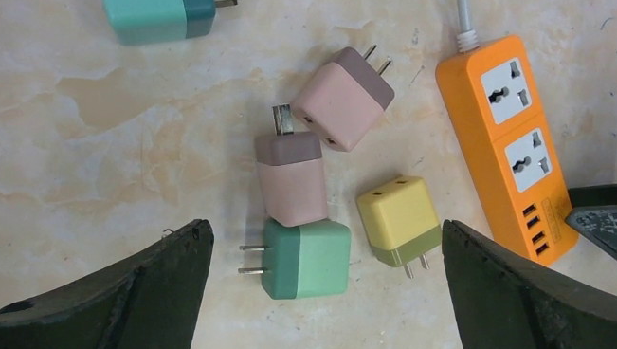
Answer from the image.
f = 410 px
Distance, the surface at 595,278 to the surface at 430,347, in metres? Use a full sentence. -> The surface at 595,278 and the surface at 430,347 are 0.172 m apart.
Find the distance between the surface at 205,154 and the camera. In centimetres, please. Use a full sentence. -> From where the picture was taken, the surface at 205,154 is about 22.7 cm away.
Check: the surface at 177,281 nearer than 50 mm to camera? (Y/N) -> N
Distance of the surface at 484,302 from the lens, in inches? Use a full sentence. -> The surface at 484,302 lies at roughly 4.2 in from the camera.
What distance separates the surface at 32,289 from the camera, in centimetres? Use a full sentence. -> In camera coordinates, the surface at 32,289 has a depth of 20.5 cm.
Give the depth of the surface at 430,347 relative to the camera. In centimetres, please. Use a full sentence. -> The surface at 430,347 is at a depth of 28.6 cm.
